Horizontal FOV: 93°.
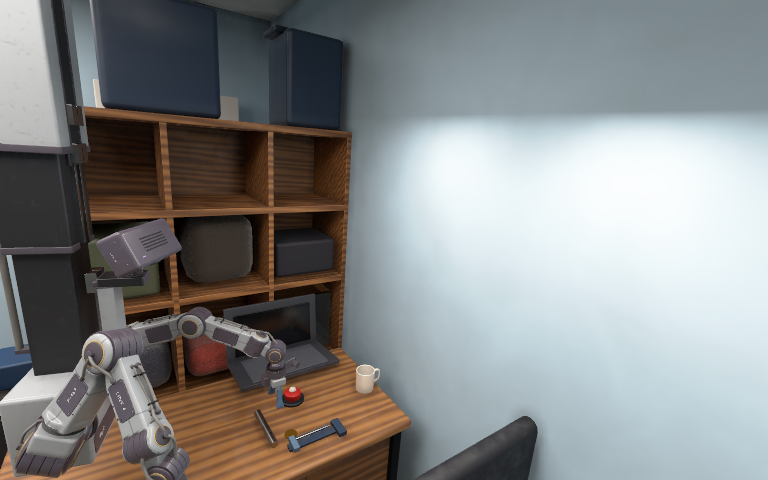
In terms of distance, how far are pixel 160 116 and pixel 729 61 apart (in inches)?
63.10

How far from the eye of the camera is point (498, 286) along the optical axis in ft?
3.69

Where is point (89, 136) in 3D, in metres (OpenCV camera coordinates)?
(-1.247, -0.438, 1.535)

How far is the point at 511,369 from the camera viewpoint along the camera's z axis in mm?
1111

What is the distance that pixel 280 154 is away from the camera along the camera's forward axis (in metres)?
2.00

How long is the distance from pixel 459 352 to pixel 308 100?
1.29 m

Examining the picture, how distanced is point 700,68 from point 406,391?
4.664ft

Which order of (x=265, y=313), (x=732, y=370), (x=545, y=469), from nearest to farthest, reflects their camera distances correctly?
(x=732, y=370), (x=545, y=469), (x=265, y=313)

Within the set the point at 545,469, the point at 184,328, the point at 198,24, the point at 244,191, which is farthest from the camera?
the point at 244,191

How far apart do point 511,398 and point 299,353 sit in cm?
101.4

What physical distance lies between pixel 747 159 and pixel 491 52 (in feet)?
2.23

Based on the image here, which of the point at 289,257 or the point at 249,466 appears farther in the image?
the point at 289,257

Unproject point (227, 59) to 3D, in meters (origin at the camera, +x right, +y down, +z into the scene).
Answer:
(-1.075, -1.240, 2.491)

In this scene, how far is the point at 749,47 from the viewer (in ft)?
2.09

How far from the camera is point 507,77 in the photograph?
1.04m

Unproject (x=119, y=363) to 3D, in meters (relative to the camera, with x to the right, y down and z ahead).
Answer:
(-0.541, 0.253, 0.742)

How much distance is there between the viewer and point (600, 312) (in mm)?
880

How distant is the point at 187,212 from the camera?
4.790 feet

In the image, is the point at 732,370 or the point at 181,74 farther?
the point at 181,74

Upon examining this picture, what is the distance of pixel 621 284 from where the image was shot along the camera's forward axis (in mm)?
837

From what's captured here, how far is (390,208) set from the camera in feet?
5.14

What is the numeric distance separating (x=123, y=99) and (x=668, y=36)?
162.9 centimetres

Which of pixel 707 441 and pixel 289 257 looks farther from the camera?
pixel 289 257
